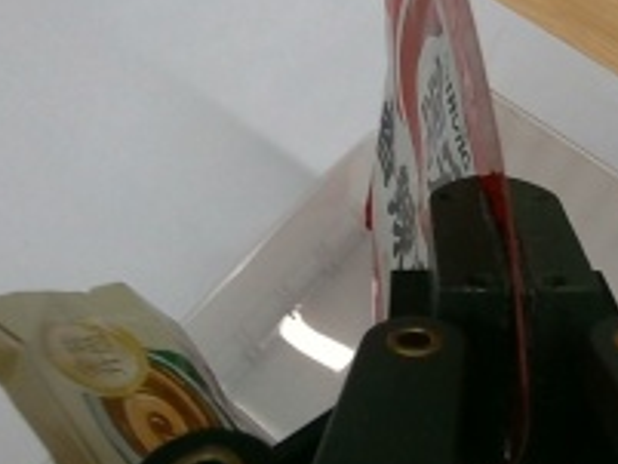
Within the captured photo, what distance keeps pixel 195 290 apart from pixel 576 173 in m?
0.174

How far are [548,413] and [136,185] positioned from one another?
0.285 meters

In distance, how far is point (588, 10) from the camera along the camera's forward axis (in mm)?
378

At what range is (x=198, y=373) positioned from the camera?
0.558 ft

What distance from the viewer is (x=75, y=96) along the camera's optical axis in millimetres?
361

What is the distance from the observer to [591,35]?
0.370 meters

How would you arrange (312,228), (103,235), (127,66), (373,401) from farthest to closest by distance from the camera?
(127,66) > (103,235) > (312,228) > (373,401)

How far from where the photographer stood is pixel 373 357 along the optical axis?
0.236ft

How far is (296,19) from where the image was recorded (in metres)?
0.369

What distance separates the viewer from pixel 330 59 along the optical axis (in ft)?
1.169

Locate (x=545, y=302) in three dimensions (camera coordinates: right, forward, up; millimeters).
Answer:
(28, 77, -9)

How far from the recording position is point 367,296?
302 millimetres

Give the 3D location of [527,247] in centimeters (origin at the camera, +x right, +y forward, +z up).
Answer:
(3.0, 8.7, -0.2)

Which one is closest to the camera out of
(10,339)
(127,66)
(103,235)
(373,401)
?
(373,401)

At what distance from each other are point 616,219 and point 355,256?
12.1 centimetres

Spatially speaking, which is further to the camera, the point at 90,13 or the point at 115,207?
the point at 90,13

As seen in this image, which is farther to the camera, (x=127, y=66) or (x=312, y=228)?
(x=127, y=66)

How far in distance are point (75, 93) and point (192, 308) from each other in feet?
0.443

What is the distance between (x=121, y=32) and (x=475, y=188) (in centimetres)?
31.7

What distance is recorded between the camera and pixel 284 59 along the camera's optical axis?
359mm

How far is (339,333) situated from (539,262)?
0.219 metres

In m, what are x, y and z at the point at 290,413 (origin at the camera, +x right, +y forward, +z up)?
(-0.006, 0.287, -0.075)

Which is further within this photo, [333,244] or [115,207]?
[115,207]
